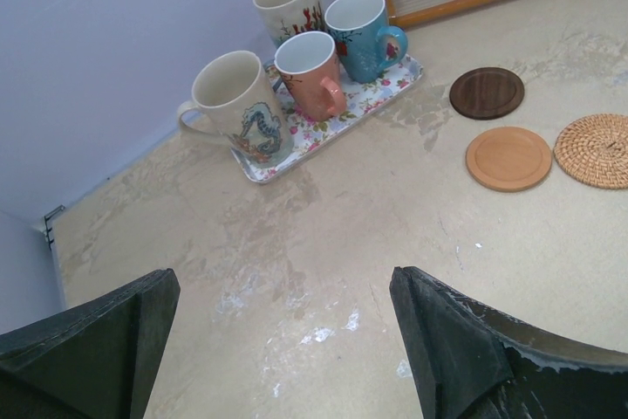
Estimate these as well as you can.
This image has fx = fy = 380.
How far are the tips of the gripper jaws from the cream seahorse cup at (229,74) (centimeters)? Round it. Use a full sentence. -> From the end effector fingertips to the cream seahorse cup at (229,74) it is 39cm.
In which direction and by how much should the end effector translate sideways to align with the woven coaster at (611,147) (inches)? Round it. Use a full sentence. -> Seen from the wrist camera, the woven coaster at (611,147) is offset from the fingertips by 13in to the right.
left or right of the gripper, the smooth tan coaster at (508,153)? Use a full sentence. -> Horizontally, the smooth tan coaster at (508,153) is offset from the gripper to the right.
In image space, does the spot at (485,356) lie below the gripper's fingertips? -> Yes.
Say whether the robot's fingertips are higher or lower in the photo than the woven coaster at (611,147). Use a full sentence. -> The robot's fingertips are lower in the photo.
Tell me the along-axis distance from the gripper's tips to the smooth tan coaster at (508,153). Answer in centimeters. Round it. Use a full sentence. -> The approach-axis offset between the TCP and the smooth tan coaster at (508,153) is 26cm.
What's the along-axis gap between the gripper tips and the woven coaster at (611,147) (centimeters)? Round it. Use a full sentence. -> Along the gripper's pointing direction, the woven coaster at (611,147) lies ahead of the fingertips by 24cm.
